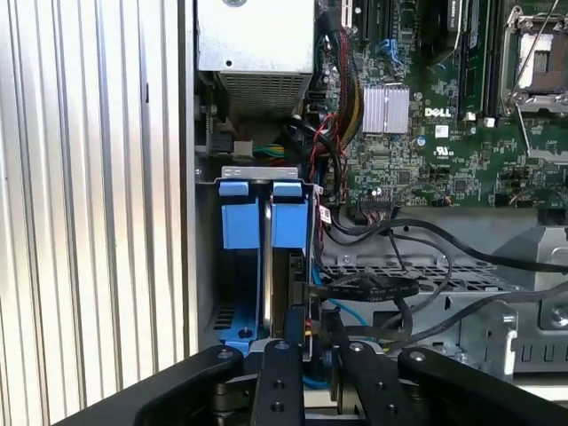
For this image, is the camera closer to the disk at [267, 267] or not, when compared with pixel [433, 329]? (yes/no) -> Yes
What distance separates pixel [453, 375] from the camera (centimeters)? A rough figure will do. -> The depth is 9cm.
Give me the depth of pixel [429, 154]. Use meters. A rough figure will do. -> 0.35m.
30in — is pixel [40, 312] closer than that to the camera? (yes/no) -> Yes
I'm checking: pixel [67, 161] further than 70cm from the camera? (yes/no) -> No
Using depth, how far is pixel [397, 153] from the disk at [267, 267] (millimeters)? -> The distance is about 199mm.
